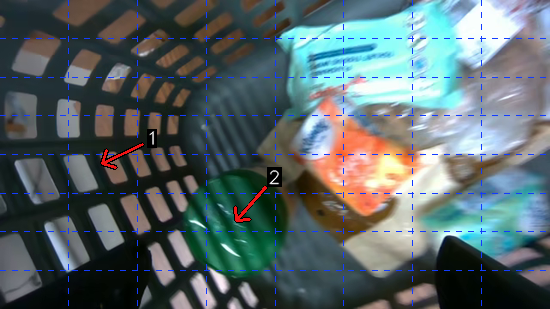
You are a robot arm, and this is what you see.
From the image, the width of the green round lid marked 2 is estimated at 64mm.
